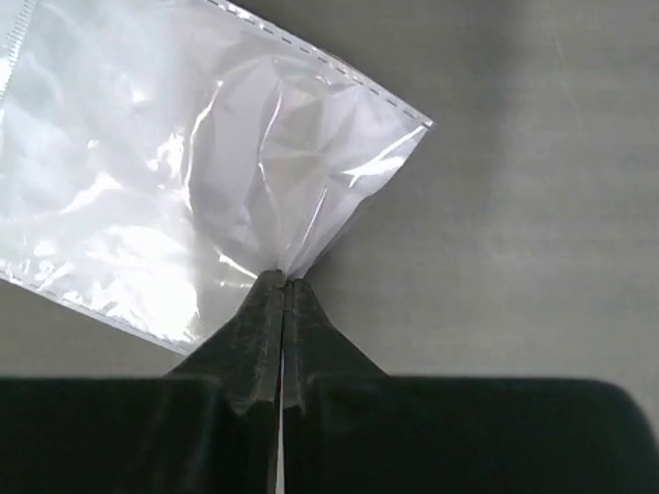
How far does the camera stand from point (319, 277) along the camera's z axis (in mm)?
157

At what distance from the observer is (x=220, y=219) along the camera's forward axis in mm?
145

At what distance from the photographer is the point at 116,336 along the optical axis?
0.530ft

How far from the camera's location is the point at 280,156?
140mm

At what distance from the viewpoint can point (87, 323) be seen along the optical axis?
16.0 centimetres

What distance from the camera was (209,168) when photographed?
0.141m

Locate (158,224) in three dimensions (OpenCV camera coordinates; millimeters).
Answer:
(-47, -6, 146)

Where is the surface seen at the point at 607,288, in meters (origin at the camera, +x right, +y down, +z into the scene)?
(0.078, 0.012, 0.159)

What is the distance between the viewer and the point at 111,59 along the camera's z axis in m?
0.133

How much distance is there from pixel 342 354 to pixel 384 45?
8.4 cm

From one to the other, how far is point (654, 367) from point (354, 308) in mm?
89

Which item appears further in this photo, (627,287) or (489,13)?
(627,287)

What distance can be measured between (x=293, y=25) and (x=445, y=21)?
39 mm

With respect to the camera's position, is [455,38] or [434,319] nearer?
[455,38]

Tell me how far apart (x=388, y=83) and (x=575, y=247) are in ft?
0.226

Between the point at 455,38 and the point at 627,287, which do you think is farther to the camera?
the point at 627,287

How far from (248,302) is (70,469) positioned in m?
0.090

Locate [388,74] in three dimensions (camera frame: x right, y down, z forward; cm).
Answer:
(1.5, -4.5, 14.1)

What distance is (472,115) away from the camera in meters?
0.144

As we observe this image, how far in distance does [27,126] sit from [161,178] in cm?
3.8

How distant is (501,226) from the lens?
0.503 feet
